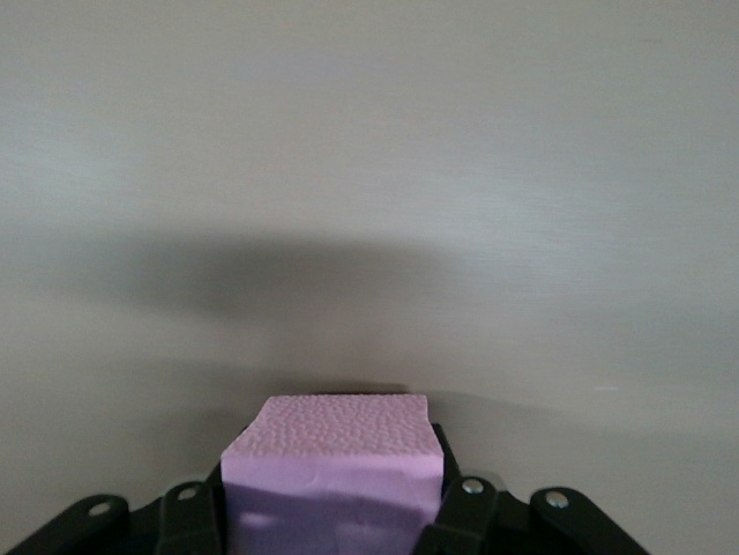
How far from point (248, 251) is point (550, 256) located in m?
0.123

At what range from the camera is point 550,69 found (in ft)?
0.573

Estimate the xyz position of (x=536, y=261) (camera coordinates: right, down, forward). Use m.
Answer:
(0.066, -0.007, 0.180)

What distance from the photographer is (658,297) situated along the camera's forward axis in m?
0.179

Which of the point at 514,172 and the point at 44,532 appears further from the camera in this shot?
the point at 514,172

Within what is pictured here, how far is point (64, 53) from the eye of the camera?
0.597ft

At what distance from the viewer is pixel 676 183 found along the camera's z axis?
0.176 meters

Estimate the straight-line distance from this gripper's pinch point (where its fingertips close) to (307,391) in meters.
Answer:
0.032

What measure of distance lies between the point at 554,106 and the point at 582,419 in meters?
0.127

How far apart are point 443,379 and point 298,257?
7.9 cm

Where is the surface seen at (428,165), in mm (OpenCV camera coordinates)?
(23, -45, 179)

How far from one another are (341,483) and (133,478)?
0.130 metres

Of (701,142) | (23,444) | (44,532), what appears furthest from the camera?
(23,444)

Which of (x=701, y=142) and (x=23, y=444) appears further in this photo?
(x=23, y=444)

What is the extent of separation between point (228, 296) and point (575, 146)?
15.3 centimetres

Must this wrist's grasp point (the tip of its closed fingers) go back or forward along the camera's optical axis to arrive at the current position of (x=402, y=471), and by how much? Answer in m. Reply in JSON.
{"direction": "back", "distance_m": 0.049}

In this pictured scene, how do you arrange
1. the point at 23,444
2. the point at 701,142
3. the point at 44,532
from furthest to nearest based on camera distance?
the point at 23,444 > the point at 701,142 > the point at 44,532

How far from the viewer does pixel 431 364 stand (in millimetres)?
185

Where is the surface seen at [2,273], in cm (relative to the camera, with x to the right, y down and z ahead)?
(-15.8, -0.3, 18.9)

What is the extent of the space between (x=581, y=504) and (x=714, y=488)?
126 millimetres

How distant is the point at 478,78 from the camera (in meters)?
0.176

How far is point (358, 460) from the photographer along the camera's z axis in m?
0.114

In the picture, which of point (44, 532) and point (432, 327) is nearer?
point (44, 532)

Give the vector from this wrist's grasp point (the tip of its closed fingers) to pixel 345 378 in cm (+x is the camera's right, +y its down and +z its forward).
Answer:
(0.0, -1.8, 2.3)

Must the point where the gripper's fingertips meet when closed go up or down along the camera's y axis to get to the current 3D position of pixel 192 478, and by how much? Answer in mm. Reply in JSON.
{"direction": "down", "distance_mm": 26}

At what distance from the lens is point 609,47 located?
173 millimetres

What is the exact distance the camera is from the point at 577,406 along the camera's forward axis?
0.602 ft
